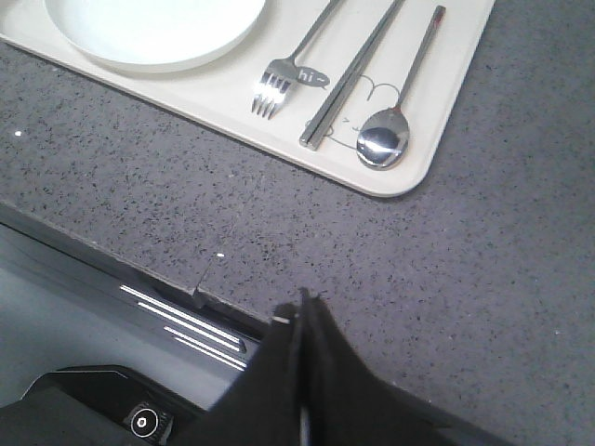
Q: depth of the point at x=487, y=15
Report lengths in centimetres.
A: 39.6 centimetres, roughly.
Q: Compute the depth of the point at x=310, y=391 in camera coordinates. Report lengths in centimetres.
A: Around 9.2 centimetres.
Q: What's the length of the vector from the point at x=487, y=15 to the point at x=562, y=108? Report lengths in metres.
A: They're about 0.103 metres apart.
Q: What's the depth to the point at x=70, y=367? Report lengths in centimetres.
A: Around 101.7 centimetres.
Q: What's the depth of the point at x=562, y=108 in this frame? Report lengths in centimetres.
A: I'd estimate 36.9 centimetres.
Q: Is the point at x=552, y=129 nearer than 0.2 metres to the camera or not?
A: nope
